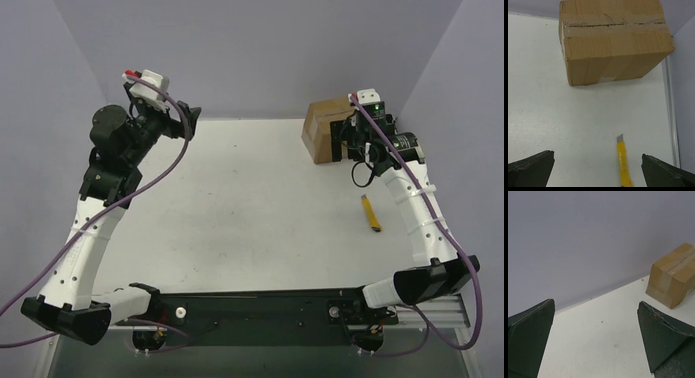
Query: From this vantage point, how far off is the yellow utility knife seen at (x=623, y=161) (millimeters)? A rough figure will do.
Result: It's roughly 419 mm from the lens.
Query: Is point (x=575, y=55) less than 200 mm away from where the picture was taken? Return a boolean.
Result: False
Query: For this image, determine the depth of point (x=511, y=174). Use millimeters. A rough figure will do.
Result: It's 75 mm away.
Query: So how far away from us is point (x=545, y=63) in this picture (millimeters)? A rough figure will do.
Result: Somewhere near 448 mm.
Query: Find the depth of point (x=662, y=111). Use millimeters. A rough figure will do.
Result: Its depth is about 478 mm.
